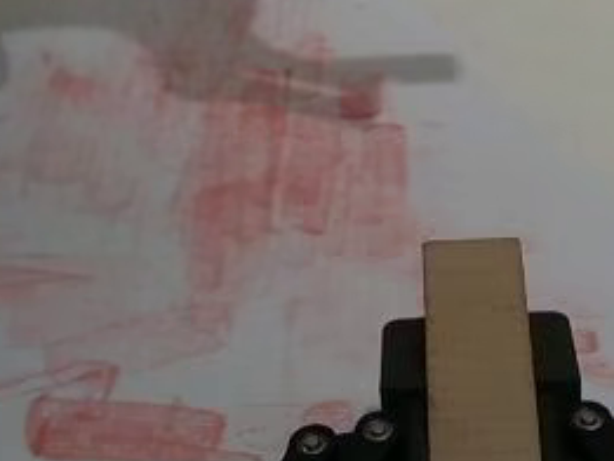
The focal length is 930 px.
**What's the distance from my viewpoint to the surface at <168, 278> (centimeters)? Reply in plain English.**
In this image, the depth of the surface at <168, 278> is roughly 24.7 cm.

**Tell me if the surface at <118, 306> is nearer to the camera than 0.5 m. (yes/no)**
Yes.

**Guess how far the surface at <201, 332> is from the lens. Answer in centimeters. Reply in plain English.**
The estimated depth of the surface at <201, 332> from the camera is 24.0 cm.

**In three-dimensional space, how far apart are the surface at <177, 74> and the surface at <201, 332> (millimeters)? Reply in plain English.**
The Euclidean distance from the surface at <177, 74> to the surface at <201, 332> measures 80 mm.

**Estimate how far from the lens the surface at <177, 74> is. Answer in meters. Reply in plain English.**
The surface at <177, 74> is at a depth of 0.276 m.

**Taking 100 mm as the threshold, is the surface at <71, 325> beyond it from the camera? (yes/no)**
Yes.

